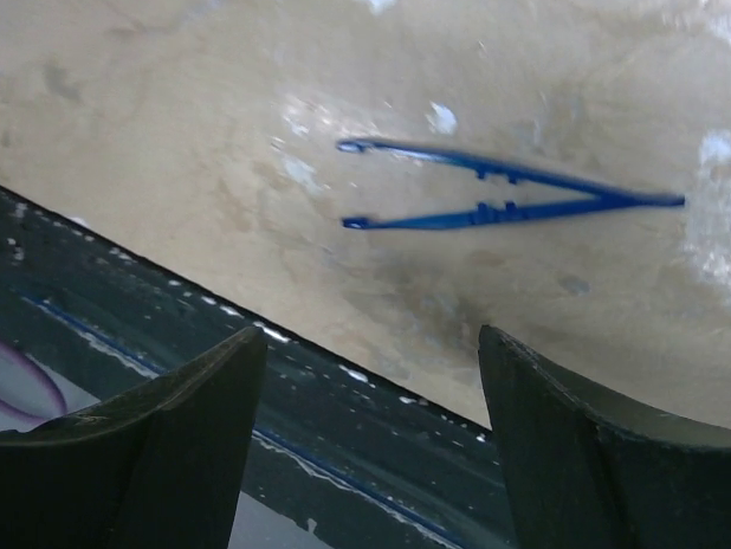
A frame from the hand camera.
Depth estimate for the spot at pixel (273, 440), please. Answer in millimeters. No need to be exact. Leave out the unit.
235
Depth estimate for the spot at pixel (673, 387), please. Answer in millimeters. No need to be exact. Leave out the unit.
150
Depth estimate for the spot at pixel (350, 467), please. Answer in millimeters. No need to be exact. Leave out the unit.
221
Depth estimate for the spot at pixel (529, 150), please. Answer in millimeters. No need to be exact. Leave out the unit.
144
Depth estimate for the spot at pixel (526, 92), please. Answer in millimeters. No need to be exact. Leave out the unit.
138
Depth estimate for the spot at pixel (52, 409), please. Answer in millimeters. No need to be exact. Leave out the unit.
322
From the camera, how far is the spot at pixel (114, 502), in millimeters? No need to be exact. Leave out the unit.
64
